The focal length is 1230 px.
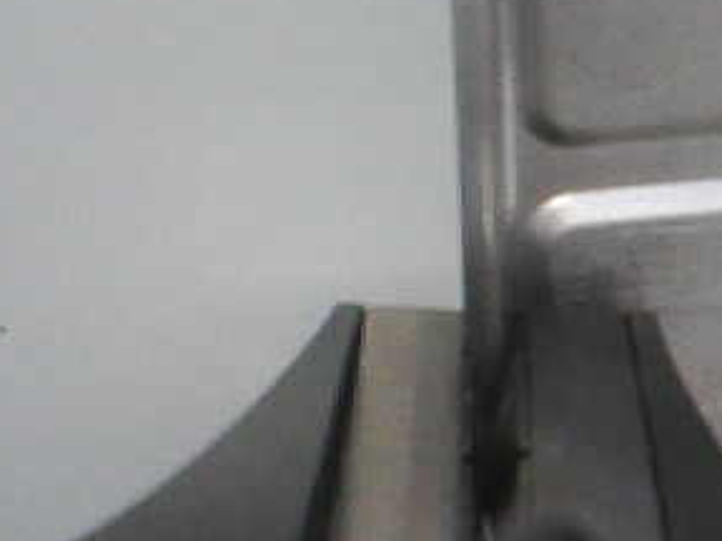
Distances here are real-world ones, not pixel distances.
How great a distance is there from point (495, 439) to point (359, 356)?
15 mm

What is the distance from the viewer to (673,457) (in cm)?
9.4

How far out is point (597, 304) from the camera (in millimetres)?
120

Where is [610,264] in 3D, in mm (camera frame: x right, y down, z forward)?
(24, -1, 119)

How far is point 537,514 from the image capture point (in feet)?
0.282

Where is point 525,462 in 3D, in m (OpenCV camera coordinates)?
(0.012, 0.014, 0.095)

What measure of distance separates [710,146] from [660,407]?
2.9 centimetres

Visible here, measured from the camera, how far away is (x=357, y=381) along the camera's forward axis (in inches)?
4.35

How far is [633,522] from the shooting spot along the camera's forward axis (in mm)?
86

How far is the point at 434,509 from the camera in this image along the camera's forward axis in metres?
0.094

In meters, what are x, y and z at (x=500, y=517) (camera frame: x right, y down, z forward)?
(0.011, 0.020, 0.102)

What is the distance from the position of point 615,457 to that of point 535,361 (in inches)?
0.58

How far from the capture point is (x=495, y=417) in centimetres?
11.1

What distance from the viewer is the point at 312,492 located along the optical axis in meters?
0.087

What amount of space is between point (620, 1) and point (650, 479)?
43 mm

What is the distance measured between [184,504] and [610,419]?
34 mm

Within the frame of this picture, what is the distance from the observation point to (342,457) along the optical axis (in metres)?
0.099

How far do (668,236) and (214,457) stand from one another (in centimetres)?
5.1
